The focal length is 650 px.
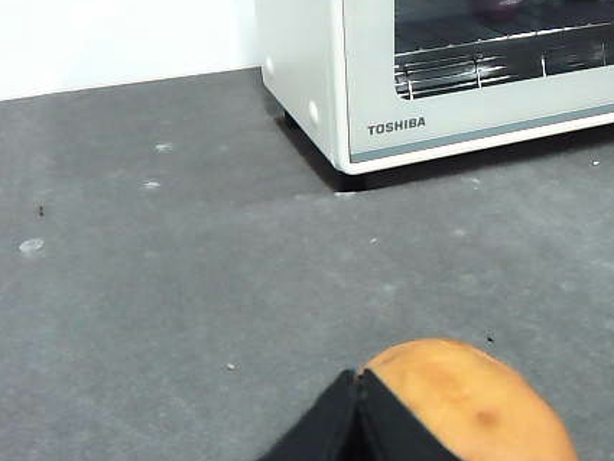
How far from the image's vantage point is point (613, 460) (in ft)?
0.824

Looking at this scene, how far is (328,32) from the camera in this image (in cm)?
39.8

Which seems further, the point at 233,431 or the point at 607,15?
the point at 607,15

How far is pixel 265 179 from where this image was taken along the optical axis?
49.6 centimetres

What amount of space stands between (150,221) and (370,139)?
0.517 ft

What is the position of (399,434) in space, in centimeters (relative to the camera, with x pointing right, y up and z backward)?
(1.4, -3.1, -9.9)

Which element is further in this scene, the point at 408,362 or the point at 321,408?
the point at 408,362

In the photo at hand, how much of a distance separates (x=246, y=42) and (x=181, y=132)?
8.54 inches

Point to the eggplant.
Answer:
[507, 2]

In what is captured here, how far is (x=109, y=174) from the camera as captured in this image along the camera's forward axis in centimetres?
52.4

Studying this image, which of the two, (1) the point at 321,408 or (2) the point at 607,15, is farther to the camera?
(2) the point at 607,15

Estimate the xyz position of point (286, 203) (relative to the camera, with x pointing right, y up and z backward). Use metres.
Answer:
(-0.014, 0.019, -0.460)

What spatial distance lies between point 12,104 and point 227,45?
23.1 cm

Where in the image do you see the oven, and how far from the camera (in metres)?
(304, 29), 0.441 metres

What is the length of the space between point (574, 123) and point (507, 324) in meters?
0.209

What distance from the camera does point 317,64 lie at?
0.433 meters

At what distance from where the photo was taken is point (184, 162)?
1.750ft

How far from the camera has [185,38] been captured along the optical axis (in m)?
0.741

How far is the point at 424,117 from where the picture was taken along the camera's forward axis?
44.2 cm
